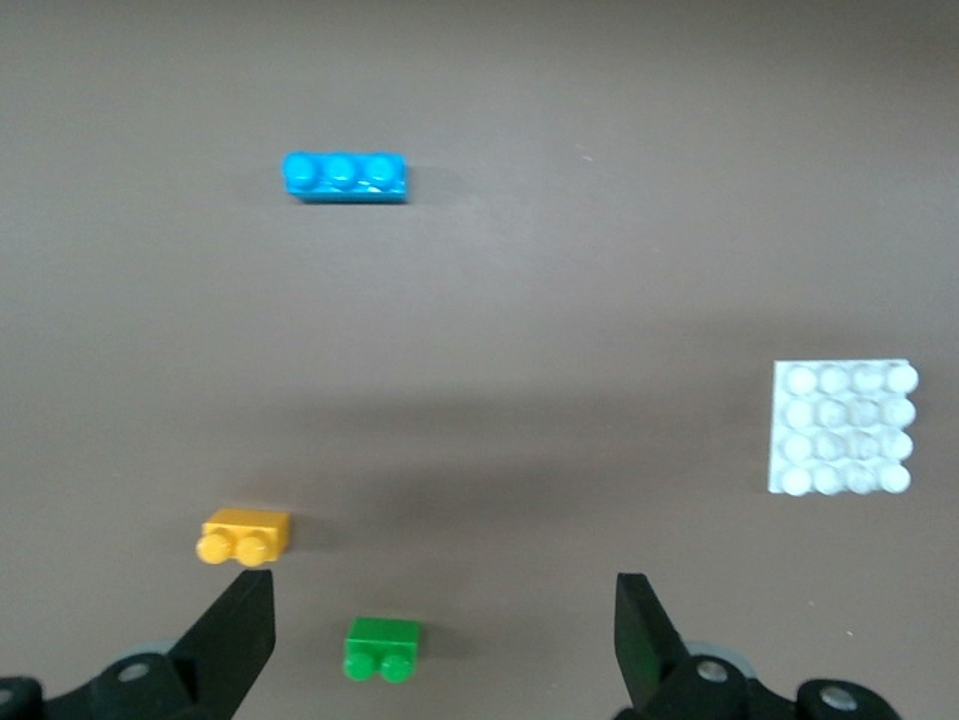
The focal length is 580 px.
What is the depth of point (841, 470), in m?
0.545
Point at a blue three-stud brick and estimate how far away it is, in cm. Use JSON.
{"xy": [318, 176], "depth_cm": 46.2}
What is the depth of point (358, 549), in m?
0.549
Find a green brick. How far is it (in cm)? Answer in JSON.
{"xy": [381, 645], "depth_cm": 51.9}
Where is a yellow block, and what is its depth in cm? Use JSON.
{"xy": [250, 536], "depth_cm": 50.1}
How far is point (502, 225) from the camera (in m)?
0.520
